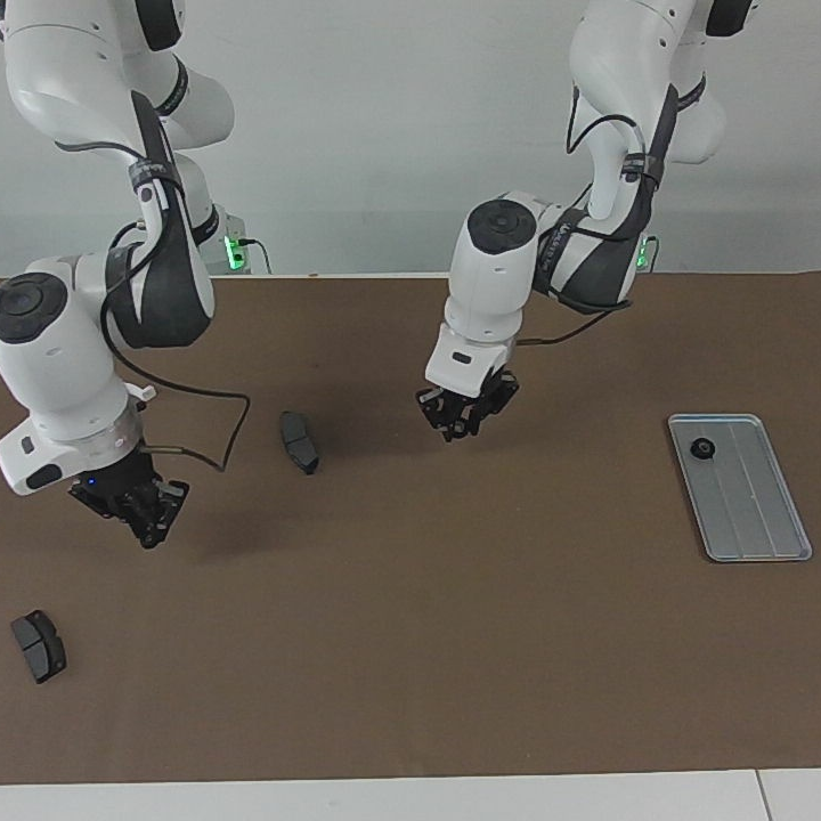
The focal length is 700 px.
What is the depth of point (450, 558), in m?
0.94
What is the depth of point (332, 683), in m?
0.84
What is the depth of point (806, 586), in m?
0.92
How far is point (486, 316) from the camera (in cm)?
76.1
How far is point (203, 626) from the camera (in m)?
0.88
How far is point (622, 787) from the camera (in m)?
0.78
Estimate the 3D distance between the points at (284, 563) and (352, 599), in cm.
10.4
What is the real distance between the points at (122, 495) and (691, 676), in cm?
69.3
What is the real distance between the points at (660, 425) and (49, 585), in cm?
88.4
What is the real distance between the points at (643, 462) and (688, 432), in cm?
9.0
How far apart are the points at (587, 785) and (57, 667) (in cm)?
63.4
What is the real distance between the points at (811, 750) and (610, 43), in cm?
81.9
